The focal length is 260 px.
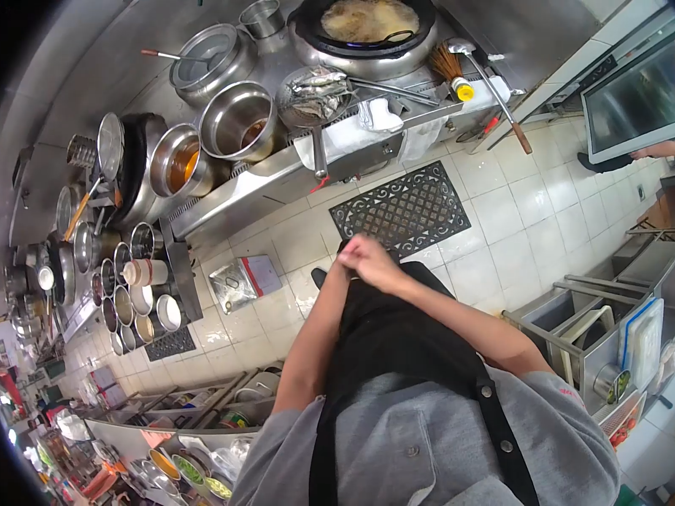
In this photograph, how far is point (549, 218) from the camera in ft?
4.34

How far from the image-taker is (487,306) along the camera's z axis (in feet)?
4.60

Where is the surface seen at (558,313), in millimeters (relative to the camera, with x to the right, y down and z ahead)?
(1299, 360, 1095)

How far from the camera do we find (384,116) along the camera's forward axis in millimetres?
647

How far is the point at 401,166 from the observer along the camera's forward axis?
4.725 ft

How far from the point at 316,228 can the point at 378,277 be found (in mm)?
1117

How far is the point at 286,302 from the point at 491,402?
150.3cm

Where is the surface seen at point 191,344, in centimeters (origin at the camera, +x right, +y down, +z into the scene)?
(-121.4, 72.7, 178.2)

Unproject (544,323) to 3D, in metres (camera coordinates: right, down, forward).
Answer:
(1.244, 0.429, 1.159)

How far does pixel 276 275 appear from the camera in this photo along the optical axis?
1.56 metres

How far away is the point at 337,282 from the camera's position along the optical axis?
532mm

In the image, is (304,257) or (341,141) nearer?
(341,141)

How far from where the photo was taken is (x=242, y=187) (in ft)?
2.50

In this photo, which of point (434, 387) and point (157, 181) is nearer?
point (434, 387)

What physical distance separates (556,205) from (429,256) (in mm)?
1065

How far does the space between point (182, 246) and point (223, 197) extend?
0.813 feet

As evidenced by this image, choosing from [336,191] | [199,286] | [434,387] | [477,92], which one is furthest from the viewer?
[199,286]

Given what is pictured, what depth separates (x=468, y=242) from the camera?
1.43 metres

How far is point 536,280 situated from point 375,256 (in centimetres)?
153.1

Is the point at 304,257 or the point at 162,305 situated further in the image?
the point at 304,257

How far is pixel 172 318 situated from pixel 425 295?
2.630ft

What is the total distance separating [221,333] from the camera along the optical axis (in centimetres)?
173.0

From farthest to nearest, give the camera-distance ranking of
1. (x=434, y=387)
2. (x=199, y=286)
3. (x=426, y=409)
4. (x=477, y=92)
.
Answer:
(x=199, y=286), (x=477, y=92), (x=434, y=387), (x=426, y=409)
